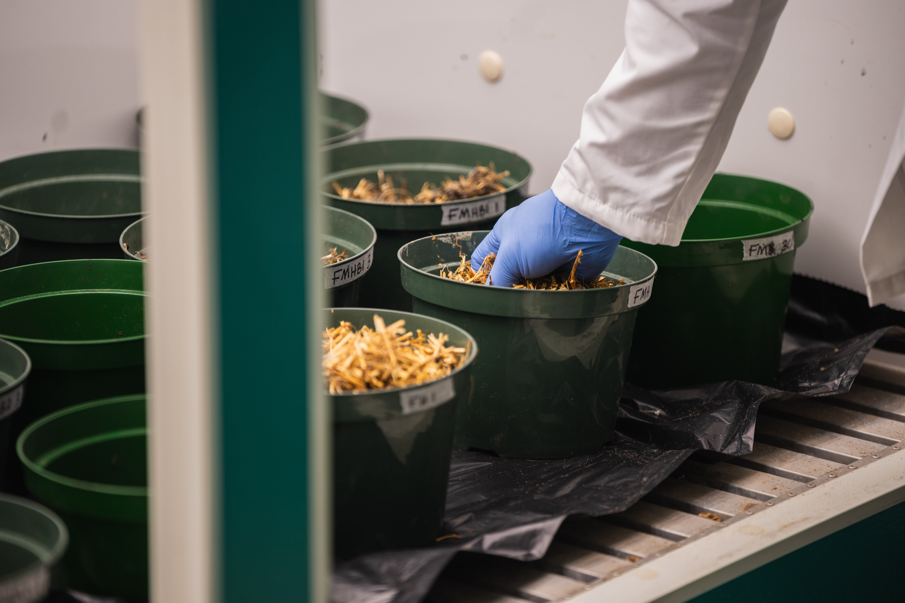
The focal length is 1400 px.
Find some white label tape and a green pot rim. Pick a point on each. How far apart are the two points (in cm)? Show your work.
White label tape: at (473, 211), depth ≈ 158.6 cm
Green pot rim: at (519, 297), depth ≈ 131.9 cm
Gap across the image ≈ 10.7 cm
Depth gap = 158.6 - 131.9 = 26.7 cm
Distance = sqrt(gap across the image^2 + depth gap^2) = sqrt(10.7^2 + 26.7^2) = 28.8 cm
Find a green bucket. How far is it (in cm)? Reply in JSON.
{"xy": [534, 350], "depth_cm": 133.8}
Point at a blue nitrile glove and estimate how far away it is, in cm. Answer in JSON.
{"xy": [546, 242], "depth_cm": 137.6}
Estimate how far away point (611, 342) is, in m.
1.36
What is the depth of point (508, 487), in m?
1.31
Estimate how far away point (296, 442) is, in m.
0.96
